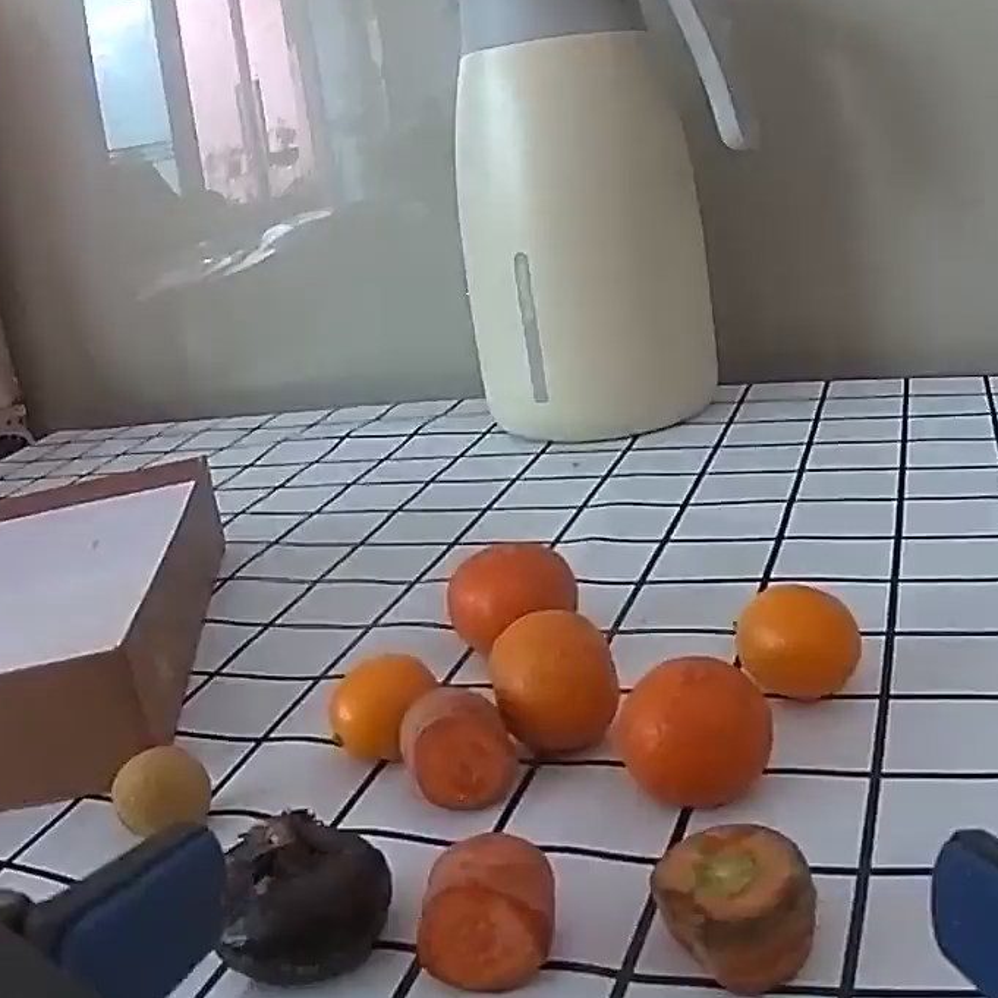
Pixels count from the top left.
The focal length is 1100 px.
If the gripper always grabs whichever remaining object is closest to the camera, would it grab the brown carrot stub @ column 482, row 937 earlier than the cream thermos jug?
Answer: yes
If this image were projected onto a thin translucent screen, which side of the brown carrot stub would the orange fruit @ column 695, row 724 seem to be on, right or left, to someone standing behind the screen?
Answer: left
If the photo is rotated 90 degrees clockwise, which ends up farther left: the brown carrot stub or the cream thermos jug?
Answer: the brown carrot stub
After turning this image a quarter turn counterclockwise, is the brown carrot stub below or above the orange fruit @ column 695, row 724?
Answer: below
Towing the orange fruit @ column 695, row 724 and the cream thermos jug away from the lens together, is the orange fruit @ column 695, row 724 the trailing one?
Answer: yes
